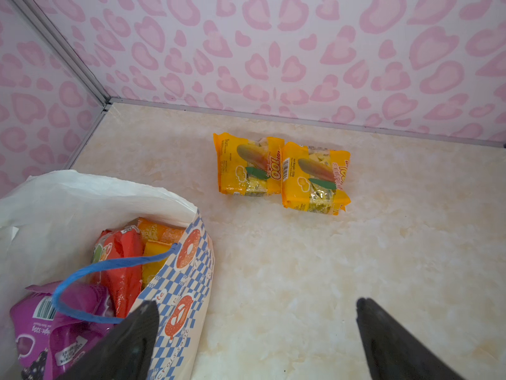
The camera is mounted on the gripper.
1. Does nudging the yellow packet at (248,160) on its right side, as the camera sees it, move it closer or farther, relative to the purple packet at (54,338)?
closer
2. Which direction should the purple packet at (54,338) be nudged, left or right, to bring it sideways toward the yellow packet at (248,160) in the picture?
right
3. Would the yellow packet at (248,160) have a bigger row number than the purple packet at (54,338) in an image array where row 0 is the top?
no
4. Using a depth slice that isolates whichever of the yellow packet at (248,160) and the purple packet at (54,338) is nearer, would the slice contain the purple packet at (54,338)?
yes
